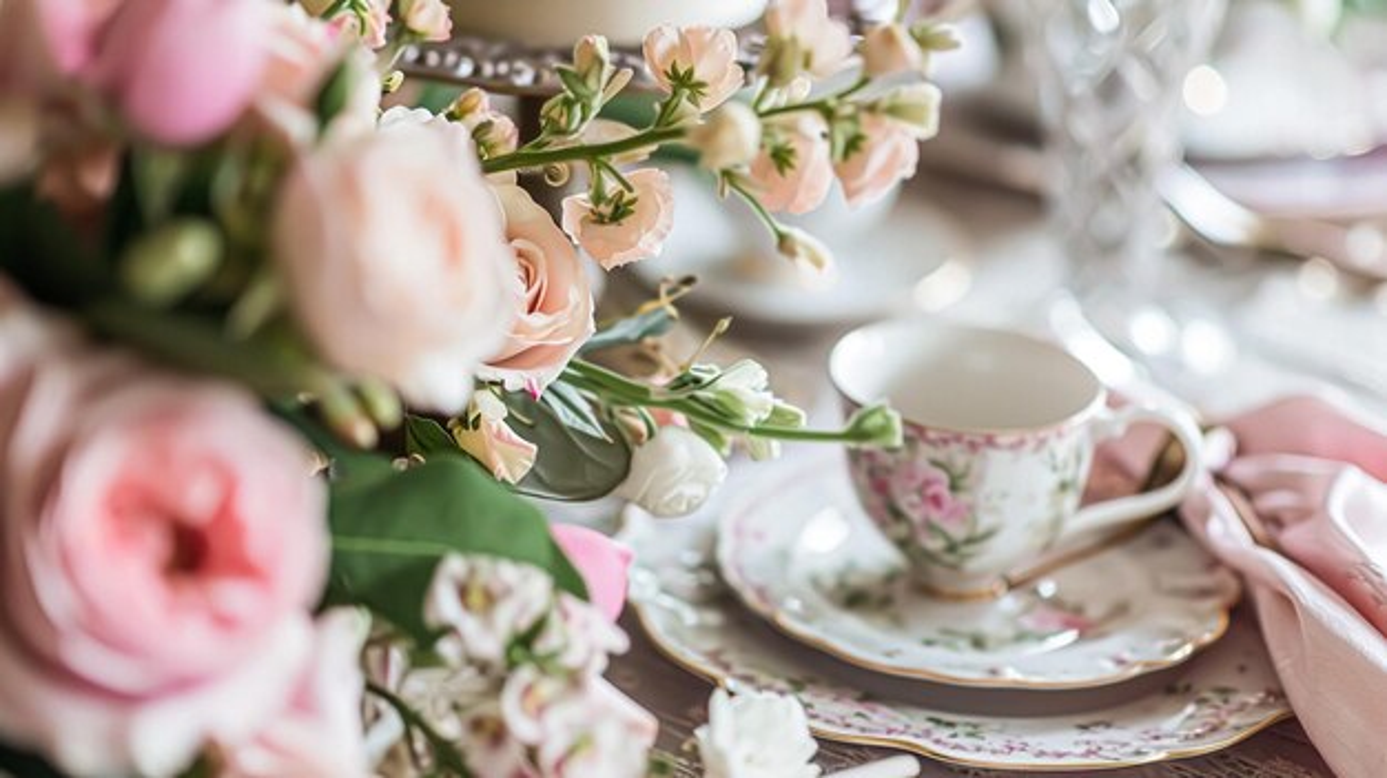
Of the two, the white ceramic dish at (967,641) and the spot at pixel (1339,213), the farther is the spot at pixel (1339,213).
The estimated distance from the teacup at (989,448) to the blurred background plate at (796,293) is 27 cm.
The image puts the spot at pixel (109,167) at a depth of 56 cm.
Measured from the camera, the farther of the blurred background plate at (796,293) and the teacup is the blurred background plate.
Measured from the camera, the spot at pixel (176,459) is 53 cm away.
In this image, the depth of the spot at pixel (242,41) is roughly 54 cm.
